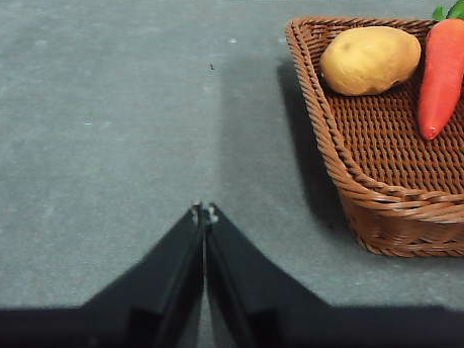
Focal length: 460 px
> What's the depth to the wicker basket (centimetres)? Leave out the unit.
21.6
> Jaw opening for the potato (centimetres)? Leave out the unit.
6.2
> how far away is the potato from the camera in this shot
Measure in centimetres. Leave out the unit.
39.5
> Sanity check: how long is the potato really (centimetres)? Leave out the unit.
8.9
